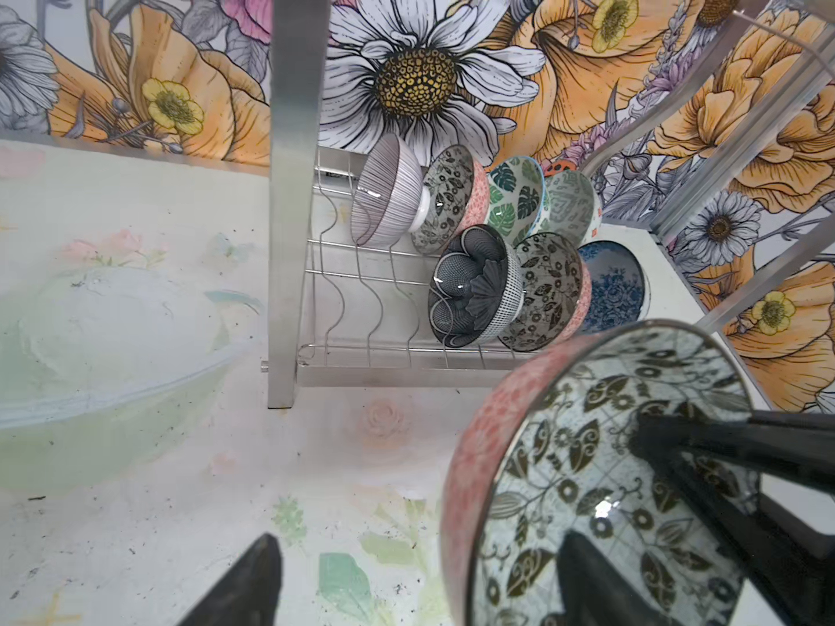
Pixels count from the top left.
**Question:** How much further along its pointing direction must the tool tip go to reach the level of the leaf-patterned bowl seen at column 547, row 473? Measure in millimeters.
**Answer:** about 53 mm

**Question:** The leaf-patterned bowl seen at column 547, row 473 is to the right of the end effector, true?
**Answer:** yes

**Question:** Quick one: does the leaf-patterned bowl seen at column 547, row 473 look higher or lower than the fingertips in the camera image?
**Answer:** higher

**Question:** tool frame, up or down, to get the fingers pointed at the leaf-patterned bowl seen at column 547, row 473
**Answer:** down

